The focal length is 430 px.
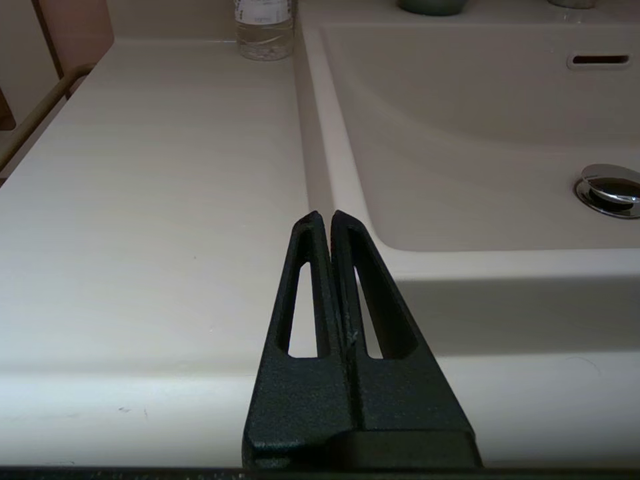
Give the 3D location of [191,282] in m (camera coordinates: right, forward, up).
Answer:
(-0.075, 0.245, -0.025)

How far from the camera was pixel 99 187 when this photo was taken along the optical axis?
0.996 ft

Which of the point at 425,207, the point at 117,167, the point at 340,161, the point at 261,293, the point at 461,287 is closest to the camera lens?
the point at 461,287

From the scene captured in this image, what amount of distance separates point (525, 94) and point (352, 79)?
18.5 cm

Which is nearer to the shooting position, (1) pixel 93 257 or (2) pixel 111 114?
(1) pixel 93 257

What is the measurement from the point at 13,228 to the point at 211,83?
0.825 ft

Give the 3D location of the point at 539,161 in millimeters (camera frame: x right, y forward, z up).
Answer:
(234, 480, 85)

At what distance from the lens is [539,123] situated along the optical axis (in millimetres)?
481

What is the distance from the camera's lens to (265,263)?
0.859 ft

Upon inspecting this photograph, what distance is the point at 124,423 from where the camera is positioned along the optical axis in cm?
18.2

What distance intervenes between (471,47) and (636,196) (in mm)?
210

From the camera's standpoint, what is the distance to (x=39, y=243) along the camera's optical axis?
258mm

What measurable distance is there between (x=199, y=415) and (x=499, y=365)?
144 mm

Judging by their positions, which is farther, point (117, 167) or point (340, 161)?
point (117, 167)

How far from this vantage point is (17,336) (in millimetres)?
209

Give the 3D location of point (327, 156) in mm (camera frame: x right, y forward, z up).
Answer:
(3, 217, 42)

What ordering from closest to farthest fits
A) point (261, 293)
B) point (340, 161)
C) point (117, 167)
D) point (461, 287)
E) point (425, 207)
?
1. point (461, 287)
2. point (340, 161)
3. point (261, 293)
4. point (117, 167)
5. point (425, 207)

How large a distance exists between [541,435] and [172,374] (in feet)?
0.57

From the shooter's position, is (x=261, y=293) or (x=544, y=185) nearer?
(x=261, y=293)

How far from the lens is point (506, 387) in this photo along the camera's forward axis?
207 millimetres

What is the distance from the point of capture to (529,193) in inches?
17.02

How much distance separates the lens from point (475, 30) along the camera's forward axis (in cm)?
43.9

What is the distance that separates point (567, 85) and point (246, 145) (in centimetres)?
34.8
